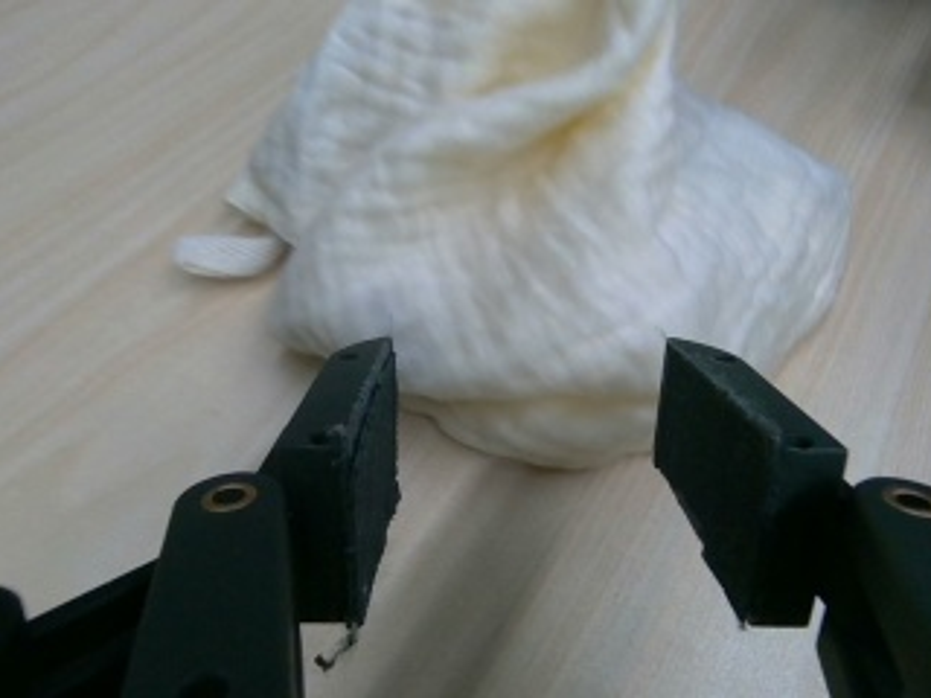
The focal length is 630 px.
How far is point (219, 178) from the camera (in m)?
0.179
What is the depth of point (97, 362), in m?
0.147
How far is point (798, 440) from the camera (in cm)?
7.1
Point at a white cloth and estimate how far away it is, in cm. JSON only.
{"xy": [536, 213], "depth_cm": 12.9}
